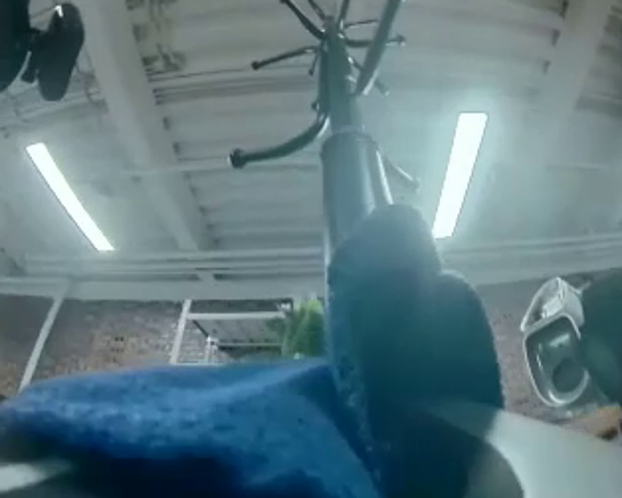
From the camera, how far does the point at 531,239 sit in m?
2.78

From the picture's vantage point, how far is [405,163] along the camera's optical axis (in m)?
2.60

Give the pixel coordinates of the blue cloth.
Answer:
(222, 475)

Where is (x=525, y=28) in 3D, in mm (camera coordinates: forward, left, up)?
(1542, -1562, 1635)

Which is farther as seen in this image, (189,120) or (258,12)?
(189,120)

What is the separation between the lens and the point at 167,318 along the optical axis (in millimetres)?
3216

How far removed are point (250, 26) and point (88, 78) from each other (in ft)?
4.72

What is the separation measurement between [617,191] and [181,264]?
5094 mm

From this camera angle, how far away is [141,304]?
3349mm

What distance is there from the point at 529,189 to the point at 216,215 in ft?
10.65

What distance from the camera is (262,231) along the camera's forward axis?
11.079ft

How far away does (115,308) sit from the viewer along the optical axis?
130.96 inches

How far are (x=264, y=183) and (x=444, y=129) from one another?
1.74 m

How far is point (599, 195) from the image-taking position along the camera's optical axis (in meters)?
2.65

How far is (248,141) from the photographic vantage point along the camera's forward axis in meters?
2.50

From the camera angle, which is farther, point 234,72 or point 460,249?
point 460,249

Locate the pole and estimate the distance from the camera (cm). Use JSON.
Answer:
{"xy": [345, 169], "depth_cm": 21.7}

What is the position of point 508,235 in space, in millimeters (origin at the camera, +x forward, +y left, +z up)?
(3037, -2288, 140)

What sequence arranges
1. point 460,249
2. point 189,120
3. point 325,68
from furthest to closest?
point 460,249 → point 189,120 → point 325,68
